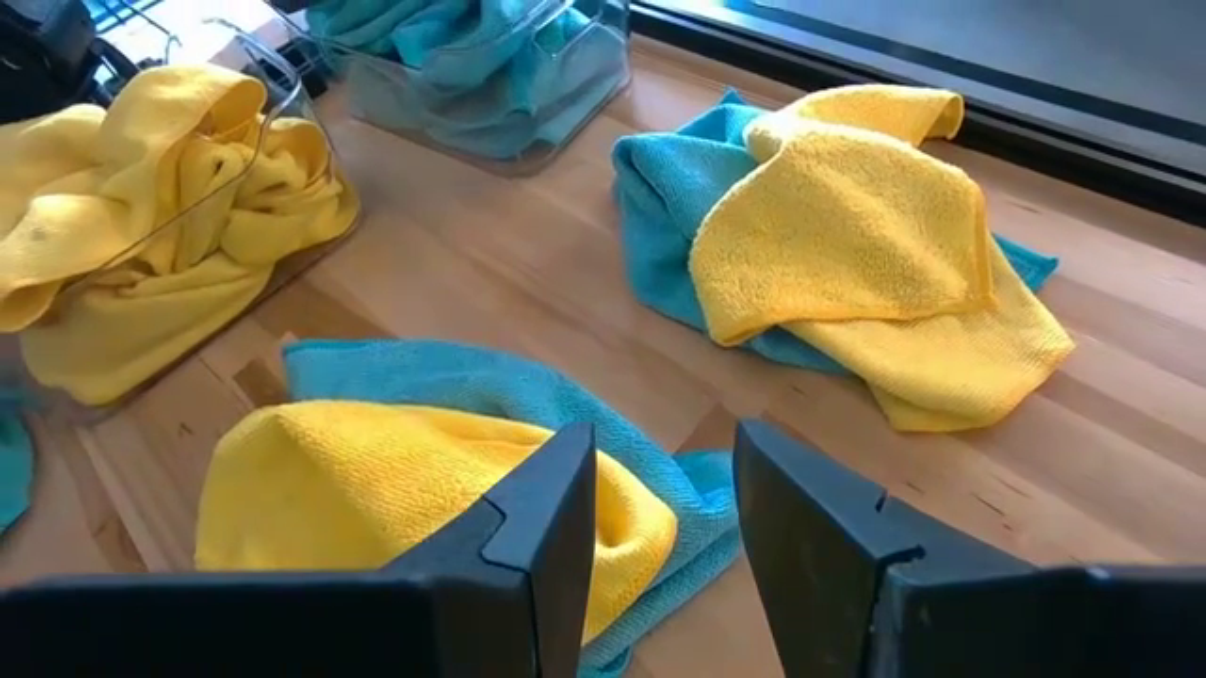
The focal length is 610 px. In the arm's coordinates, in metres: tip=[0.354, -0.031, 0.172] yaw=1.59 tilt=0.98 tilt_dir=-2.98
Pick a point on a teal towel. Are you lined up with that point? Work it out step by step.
Teal towel: pixel (509, 78)
Spot straight below the gripper: (728, 624)
Gap right in the image ~ -0.112 m
Gap up in the image ~ 0.338 m
Image right, in the arm's axes = (cos(yaw), sin(yaw)) = (cos(1.59), sin(1.59)) = (-0.019, 1.000)
Image up, in the arm's axes = (-sin(yaw), cos(yaw)) = (-1.000, -0.019)
Move = gap right * image right + gap up * image up = -0.112 * (-0.019, 1.000) + 0.338 * (-1.000, -0.019) = (-0.336, -0.118) m
New position = tip + move = (0.354, -0.031) + (-0.336, -0.118) = (0.018, -0.149) m
Distance to move = sqrt((-0.336)**2 + (-0.118)**2) = 0.356 m
Lined up (within 0.02 m)? 0.356 >= 0.02, so no
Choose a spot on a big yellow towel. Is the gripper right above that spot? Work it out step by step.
Big yellow towel: pixel (848, 253)
Spot straight below the gripper: (728, 624)
Gap right in the image ~ 0.075 m
Gap up in the image ~ 0.153 m
Image right, in the arm's axes = (cos(yaw), sin(yaw)) = (cos(1.59), sin(1.59)) = (-0.019, 1.000)
Image up, in the arm's axes = (-sin(yaw), cos(yaw)) = (-1.000, -0.019)
Move = gap right * image right + gap up * image up = 0.075 * (-0.019, 1.000) + 0.153 * (-1.000, -0.019) = (-0.154, 0.072) m
New position = tip + move = (0.354, -0.031) + (-0.154, 0.072) = (0.200, 0.041) m
Distance to move = sqrt((-0.154)**2 + 0.072**2) = 0.170 m
Lined up (within 0.02 m)? 0.170 >= 0.02, so no
